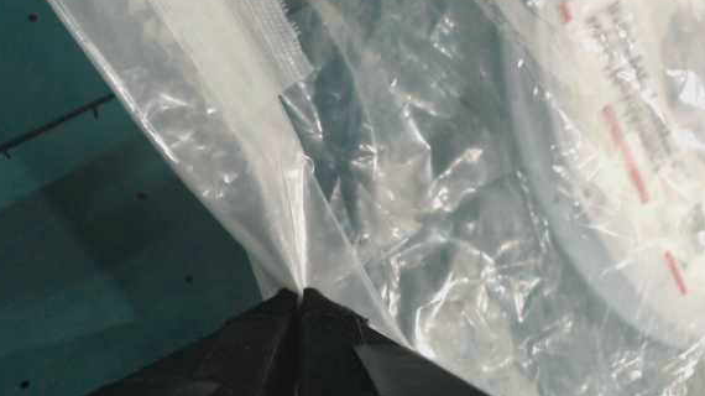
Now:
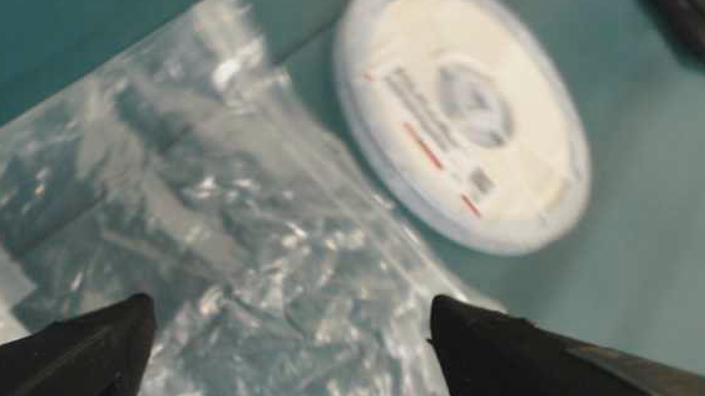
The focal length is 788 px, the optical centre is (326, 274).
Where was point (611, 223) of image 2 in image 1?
out of view
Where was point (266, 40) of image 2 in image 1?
out of view
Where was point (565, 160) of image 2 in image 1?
out of view
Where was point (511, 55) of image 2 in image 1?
out of view
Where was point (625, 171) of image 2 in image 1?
out of view
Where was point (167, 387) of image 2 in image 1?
[426, 269]
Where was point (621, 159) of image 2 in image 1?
out of view
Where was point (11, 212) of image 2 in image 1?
out of view
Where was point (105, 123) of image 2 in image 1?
out of view
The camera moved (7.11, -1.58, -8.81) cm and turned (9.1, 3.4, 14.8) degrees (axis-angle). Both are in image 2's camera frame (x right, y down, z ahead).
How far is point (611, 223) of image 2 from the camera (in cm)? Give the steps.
In image 1: out of view, so can't triangulate
Depth by eye ≈ 45.9 cm
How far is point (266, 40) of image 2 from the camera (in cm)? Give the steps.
In image 1: out of view, so can't triangulate
Depth by eye ≈ 36.3 cm
